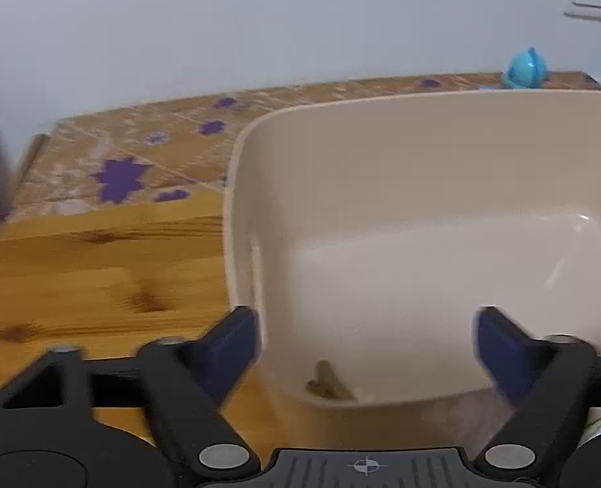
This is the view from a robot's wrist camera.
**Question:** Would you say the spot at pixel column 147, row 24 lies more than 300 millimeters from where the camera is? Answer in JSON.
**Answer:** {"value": true}

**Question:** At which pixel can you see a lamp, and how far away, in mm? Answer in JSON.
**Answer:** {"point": null, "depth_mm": null}

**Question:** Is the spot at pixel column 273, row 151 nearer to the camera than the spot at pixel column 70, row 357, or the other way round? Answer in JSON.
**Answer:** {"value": "spot at pixel column 70, row 357"}

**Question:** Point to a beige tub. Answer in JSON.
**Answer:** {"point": [499, 112]}

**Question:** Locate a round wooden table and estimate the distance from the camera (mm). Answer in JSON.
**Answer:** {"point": null, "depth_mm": null}

